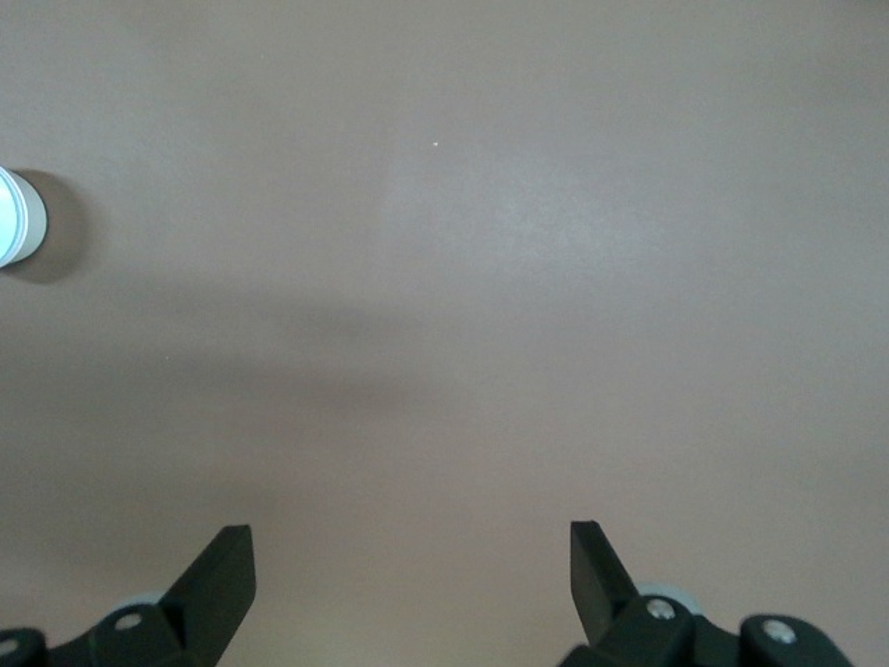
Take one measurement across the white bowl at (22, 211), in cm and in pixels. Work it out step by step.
Physical size ≈ 8.2 cm
Edges: (23, 178), (23, 259)
Size in the image = 259 - 178 = 81 px
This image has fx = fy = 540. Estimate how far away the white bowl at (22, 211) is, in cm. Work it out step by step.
Distance from the camera = focal length * physical size / size in the image = 540 * 8.2 / 81 = 54.7 cm
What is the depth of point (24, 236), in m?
0.537
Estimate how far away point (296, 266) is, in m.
0.588
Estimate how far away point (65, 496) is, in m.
0.618
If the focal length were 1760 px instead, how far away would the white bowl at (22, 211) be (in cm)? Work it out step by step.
Distance from the camera = focal length * physical size / size in the image = 1760 * 8.2 / 81 = 178.2 cm
